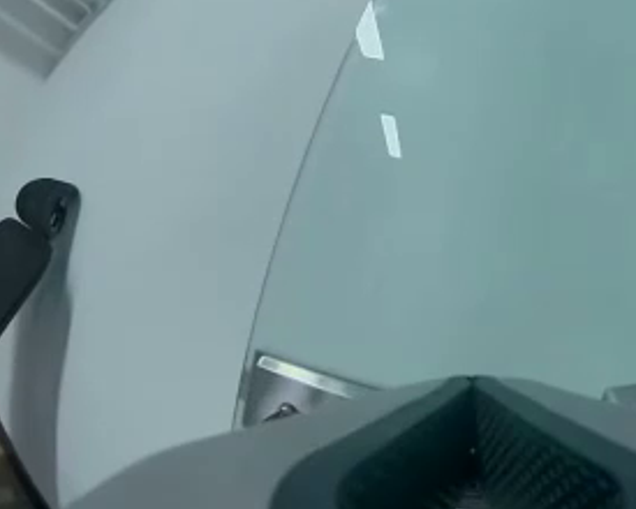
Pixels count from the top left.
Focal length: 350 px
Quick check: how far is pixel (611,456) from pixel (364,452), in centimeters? 5.0
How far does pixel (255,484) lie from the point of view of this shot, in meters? 0.065
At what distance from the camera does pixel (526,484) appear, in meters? 0.072
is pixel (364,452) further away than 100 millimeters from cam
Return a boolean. false
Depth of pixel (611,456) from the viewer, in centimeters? 4.6
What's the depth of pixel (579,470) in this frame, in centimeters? 5.2
